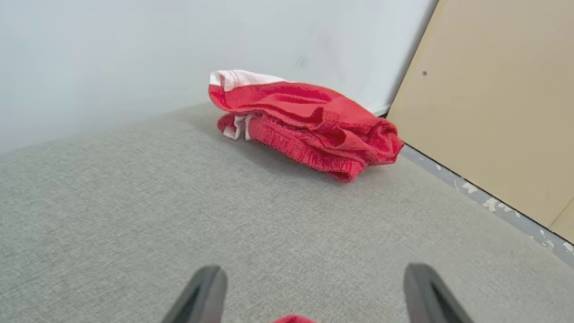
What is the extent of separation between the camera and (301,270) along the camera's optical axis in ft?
1.006

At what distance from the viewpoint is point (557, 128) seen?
1.003 metres

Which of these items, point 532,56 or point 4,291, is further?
point 532,56

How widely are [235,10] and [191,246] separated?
1.595 feet

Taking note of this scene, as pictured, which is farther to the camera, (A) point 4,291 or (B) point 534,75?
(B) point 534,75

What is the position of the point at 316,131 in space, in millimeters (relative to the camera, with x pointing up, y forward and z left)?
(25, 391, -25)

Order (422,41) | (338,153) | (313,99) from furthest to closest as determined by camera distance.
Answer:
(422,41) > (313,99) > (338,153)

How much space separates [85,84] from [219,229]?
1.142ft

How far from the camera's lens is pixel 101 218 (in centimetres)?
30.1

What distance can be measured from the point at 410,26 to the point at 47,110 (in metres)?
0.895

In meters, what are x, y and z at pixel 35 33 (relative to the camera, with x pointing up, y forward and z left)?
(0.134, 0.491, 0.264)

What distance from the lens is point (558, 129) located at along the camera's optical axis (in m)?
1.004

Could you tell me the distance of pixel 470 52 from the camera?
107.8 cm

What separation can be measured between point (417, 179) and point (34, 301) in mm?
389

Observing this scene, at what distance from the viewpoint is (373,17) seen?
1004 mm

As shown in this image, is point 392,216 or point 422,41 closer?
point 392,216

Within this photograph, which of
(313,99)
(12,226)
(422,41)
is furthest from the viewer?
(422,41)

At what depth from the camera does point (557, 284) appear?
1.287 ft

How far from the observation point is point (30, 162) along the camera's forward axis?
0.344 metres

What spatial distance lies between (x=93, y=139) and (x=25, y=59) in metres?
0.177

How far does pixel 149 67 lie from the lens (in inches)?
24.82

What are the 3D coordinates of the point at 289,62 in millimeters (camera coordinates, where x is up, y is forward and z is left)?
(184, 871, -6)

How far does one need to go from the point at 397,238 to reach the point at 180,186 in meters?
0.186
